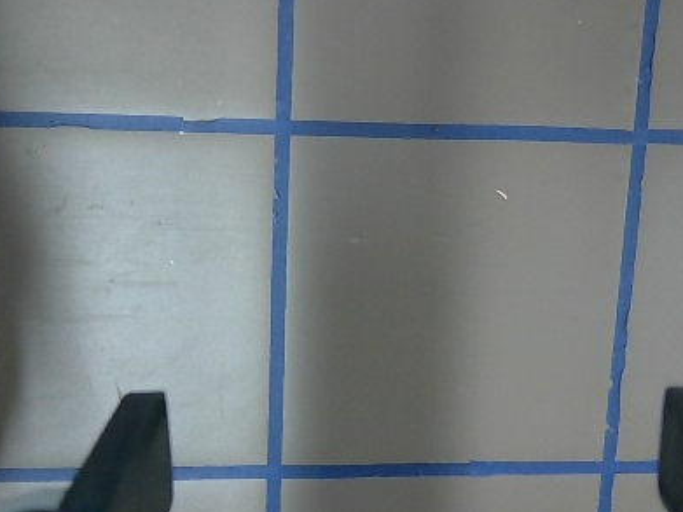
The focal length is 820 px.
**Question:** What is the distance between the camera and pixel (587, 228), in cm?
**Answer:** Around 55.1 centimetres.

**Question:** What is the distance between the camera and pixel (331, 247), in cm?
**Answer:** Around 54.0 centimetres.

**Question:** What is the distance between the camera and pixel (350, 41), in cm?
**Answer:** Around 51.1 centimetres.

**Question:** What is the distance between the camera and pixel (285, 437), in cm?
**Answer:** Around 56.7 centimetres.

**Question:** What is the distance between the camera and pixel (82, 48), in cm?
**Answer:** Around 50.0 centimetres.

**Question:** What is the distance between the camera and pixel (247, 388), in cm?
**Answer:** Around 55.7 centimetres.

